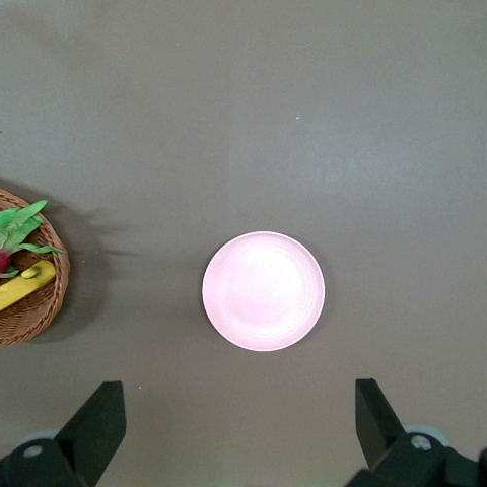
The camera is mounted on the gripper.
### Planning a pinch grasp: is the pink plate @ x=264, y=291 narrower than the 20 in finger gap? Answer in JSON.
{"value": true}

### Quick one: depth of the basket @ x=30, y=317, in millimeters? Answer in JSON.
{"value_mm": 632}

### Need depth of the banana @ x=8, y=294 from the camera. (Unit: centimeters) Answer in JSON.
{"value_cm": 60.4}

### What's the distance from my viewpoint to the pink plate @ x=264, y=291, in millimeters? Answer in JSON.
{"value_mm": 650}

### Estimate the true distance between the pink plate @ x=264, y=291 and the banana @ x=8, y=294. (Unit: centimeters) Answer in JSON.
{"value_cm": 39.9}

